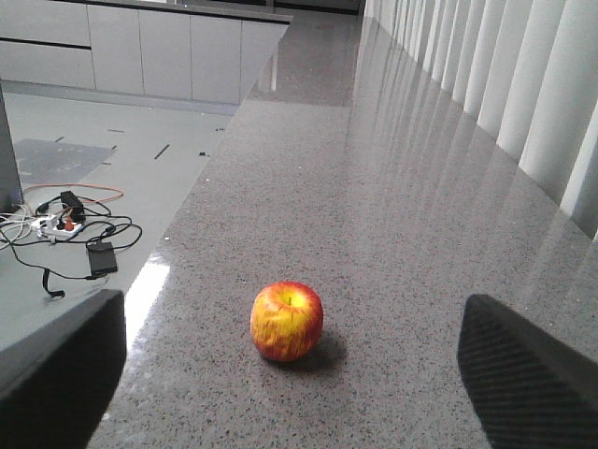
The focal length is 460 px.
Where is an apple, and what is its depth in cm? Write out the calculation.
Pixel: (287, 313)
Opposite edges: (286, 281), (286, 361)
Size in pixels = 361 - 281 = 80 px
True size ≈ 7.8 cm
Distance from the camera = focal length · true size / size in pixels = 460 · 7.8 / 80 = 44.9 cm
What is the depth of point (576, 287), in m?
0.62
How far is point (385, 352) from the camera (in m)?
0.49
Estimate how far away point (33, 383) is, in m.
0.08
